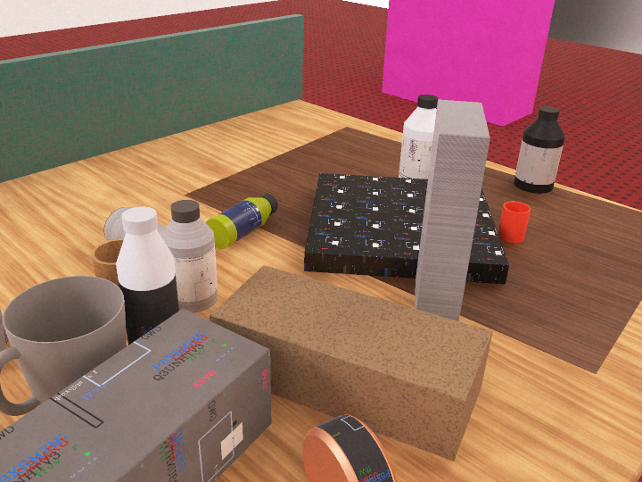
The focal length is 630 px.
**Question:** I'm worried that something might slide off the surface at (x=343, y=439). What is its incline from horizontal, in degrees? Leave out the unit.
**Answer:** 0

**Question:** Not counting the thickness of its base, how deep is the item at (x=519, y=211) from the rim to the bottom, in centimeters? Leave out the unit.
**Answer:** 4

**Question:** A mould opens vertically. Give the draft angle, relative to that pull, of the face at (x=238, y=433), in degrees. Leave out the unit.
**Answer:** 0

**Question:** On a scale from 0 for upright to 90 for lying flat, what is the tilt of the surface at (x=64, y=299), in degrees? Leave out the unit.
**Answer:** 5

